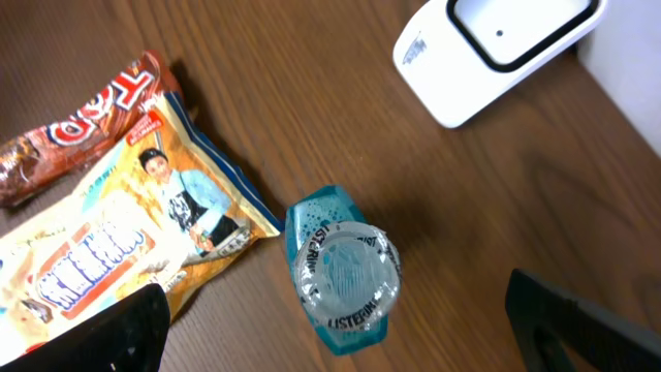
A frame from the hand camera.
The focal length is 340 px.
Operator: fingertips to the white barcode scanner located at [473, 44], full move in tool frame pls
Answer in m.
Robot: 0.101 m right, then 0.063 m up, then 0.180 m forward.
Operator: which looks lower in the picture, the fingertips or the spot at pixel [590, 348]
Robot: The spot at pixel [590, 348].
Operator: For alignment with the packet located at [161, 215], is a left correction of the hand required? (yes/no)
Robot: Yes.
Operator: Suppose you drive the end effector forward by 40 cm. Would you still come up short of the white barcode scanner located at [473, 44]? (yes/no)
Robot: No.
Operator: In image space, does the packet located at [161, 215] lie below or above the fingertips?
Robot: Above.
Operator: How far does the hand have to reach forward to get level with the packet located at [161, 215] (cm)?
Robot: Approximately 12.3 cm.
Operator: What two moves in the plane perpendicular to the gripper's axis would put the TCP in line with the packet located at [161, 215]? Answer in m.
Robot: 0.112 m left, then 0.041 m down.
